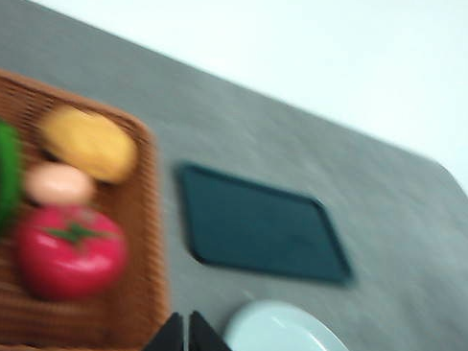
- Judging by the picture, is the gripper right of the pale peach-pink fruit at [58, 183] or left of it?
- Right.
- Straight-line distance from the fingertips of the gripper to the orange-yellow fruit at [88, 144]: at most 700 mm?
- Yes.
